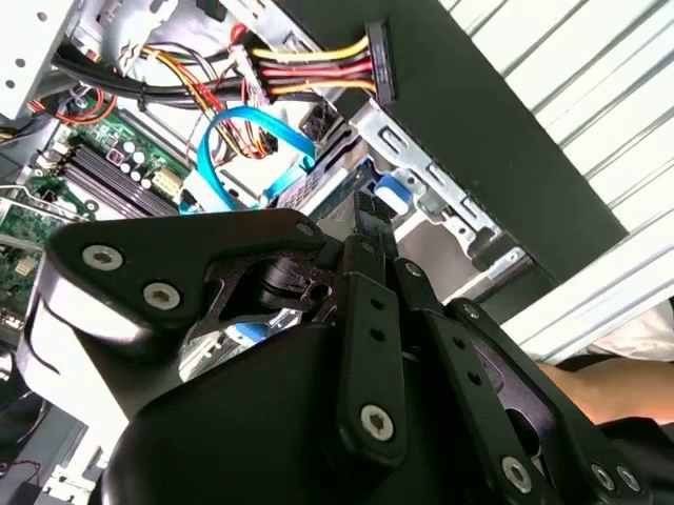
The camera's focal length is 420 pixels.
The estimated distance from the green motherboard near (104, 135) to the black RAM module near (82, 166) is 1.3 in.
